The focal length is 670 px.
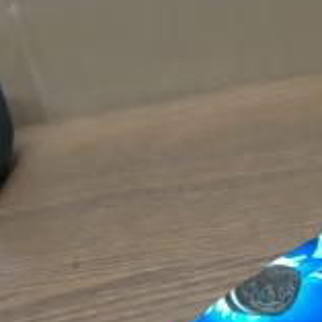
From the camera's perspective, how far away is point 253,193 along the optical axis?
0.467 metres

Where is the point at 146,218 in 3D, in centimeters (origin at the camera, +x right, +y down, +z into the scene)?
(-0.9, 3.9, 47.3)

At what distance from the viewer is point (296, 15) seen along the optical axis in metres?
0.598

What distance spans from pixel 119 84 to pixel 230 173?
18.8 centimetres

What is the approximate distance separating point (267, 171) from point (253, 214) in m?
0.056

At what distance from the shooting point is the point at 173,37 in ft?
2.023

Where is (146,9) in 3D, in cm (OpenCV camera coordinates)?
(-1.2, -14.0, 60.5)

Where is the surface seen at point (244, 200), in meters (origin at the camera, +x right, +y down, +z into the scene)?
(0.059, 0.026, 0.462)

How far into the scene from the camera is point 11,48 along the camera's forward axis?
63.2 centimetres

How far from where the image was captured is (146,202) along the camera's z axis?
492 millimetres

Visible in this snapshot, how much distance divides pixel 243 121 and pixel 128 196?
5.02 inches

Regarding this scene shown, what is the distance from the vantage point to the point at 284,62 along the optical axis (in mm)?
620

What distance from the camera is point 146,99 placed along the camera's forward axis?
64.7 centimetres

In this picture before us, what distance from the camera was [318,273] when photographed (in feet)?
1.072

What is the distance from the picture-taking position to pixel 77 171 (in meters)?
0.559
